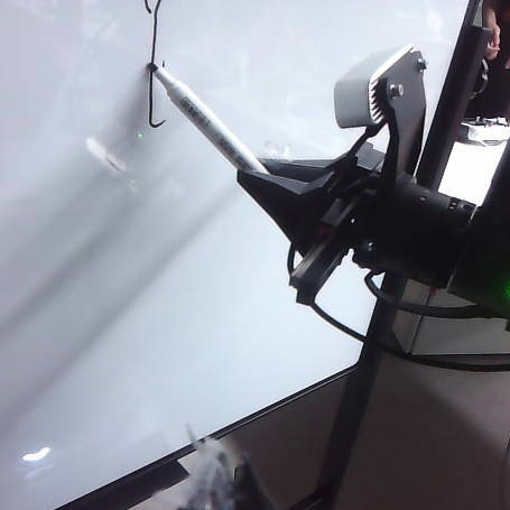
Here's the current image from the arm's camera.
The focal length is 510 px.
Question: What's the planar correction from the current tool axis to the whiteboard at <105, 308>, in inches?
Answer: left: 5.7 in; down: 6.5 in

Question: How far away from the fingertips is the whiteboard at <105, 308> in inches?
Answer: 14.8 in

